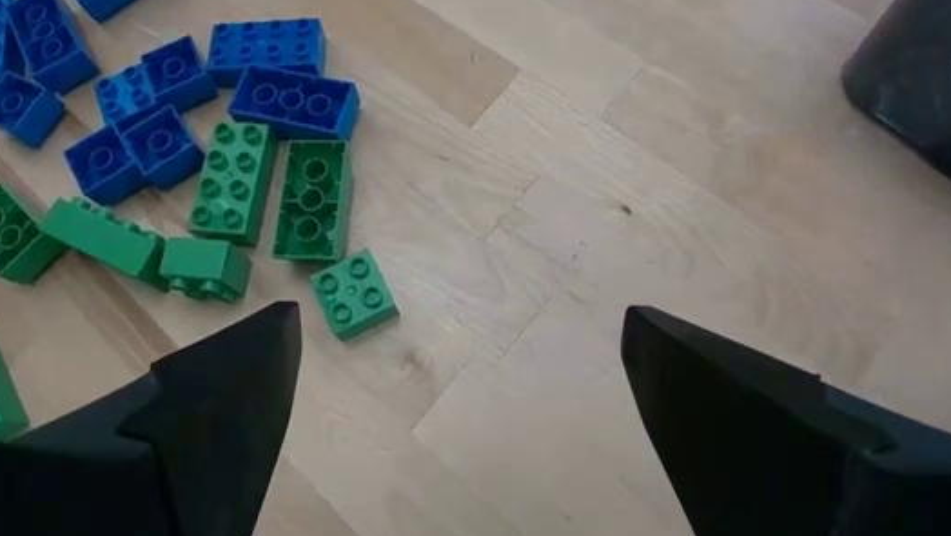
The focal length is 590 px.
<question>Is the blue bricks at (267, 48) rightward of where the gripper currently is? Reply YES or NO.</question>
<answer>NO</answer>
<question>Does the TCP fall short of the blue bricks at (267, 48) after 6 in along its heading? Reply YES or NO.</question>
<answer>YES</answer>
<question>State the up/down offset of the blue bricks at (267, 48) from the gripper's pointing line in the end effector's frame. In inches, please. Use a full sentence.</question>
<answer>In gripper coordinates, the vertical delta from the gripper's pointing axis to the blue bricks at (267, 48) is 1.2 in up.</answer>
